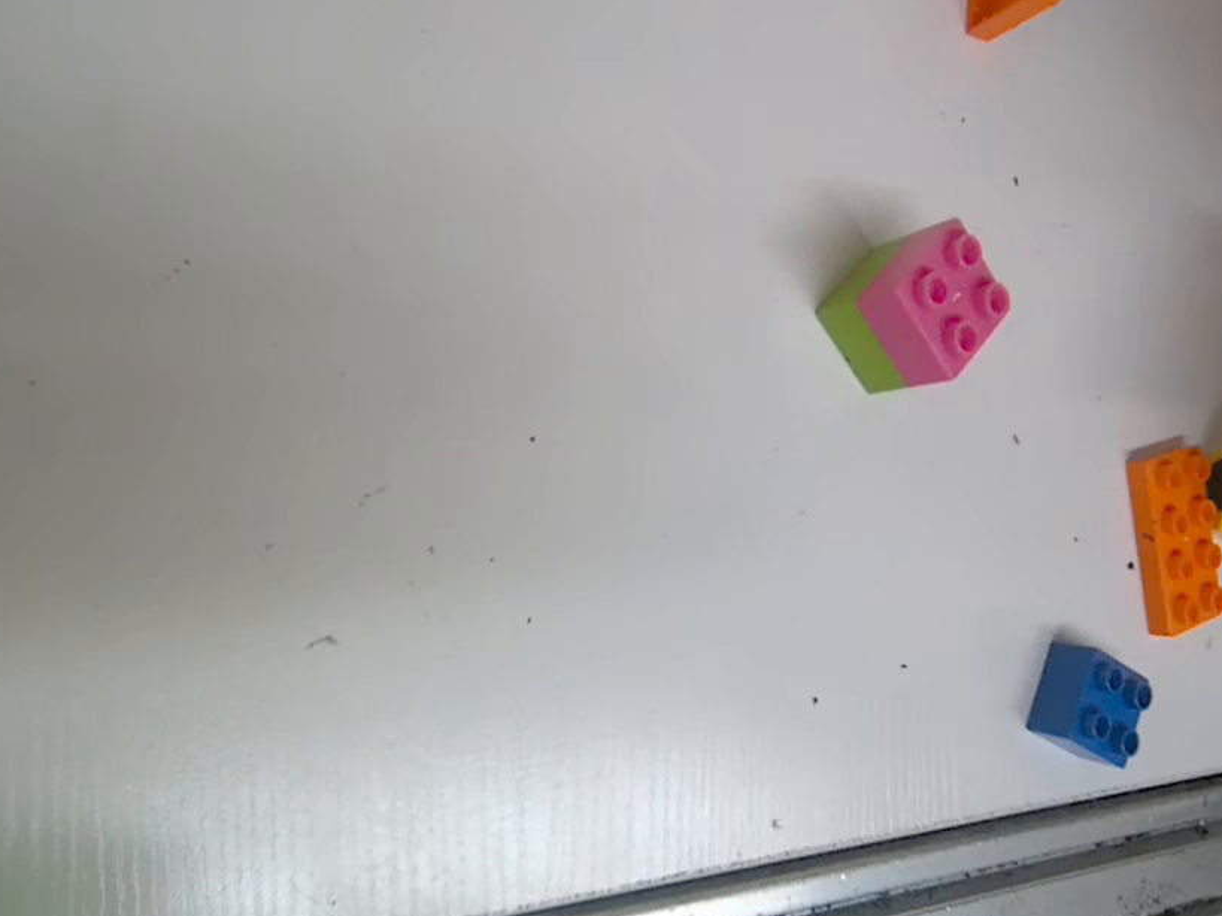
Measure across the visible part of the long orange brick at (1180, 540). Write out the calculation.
Real size ≈ 6.8 cm
Endpoints: (1168, 442), (1192, 631)
Apparent size = √((1192 − 1168)² + (631 − 442)²) = 191 px
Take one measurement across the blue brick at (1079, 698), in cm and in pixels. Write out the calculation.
Real size ≈ 3.8 cm
Endpoints: (1036, 686), (1142, 717)
Apparent size = √((1142 − 1036)² + (717 − 686)²) = 110 px
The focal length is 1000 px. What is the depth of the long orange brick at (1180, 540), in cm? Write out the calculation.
Depth = focal length × real size ÷ apparent size = 1000 × 6.8 ÷ 191 = 35.6 cm
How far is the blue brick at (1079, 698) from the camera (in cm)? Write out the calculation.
Depth = focal length × real size ÷ apparent size = 1000 × 3.8 ÷ 110 = 34.5 cm
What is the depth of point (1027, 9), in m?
0.316
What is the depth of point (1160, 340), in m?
0.378
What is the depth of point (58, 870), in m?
0.218
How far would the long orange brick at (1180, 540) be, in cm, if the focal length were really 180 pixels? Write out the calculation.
Depth = focal length × real size ÷ apparent size = 180 × 6.8 ÷ 191 = 6.4 cm
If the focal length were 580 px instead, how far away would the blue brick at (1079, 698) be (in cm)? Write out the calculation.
Depth = focal length × real size ÷ apparent size = 580 × 3.8 ÷ 110 = 20.0 cm
